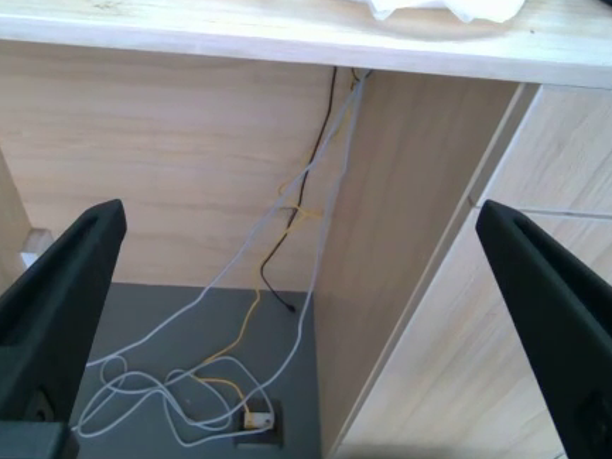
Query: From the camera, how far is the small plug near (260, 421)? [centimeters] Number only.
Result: 114.0
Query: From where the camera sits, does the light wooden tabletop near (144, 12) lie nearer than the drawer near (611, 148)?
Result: Yep.
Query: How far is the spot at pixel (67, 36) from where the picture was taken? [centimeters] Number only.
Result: 31.8
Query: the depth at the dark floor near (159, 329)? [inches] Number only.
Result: 49.8
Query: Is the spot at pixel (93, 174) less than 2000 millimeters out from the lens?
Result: Yep.
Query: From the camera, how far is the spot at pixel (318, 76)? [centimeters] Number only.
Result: 91.3
